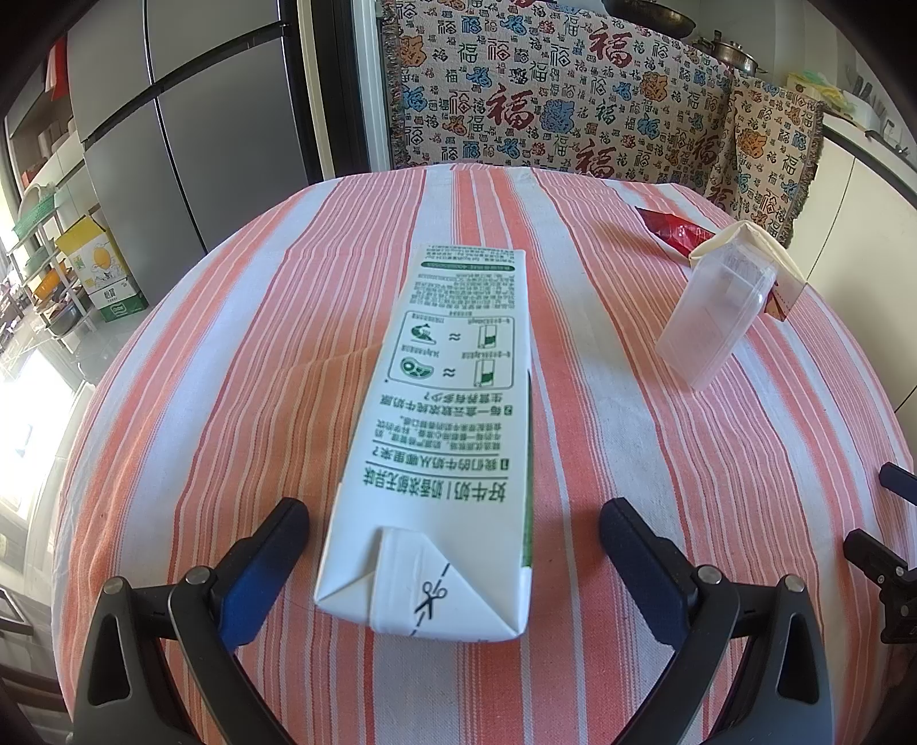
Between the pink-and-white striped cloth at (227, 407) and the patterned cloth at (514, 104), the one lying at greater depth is the patterned cloth.
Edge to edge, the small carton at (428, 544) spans 3.7 cm.
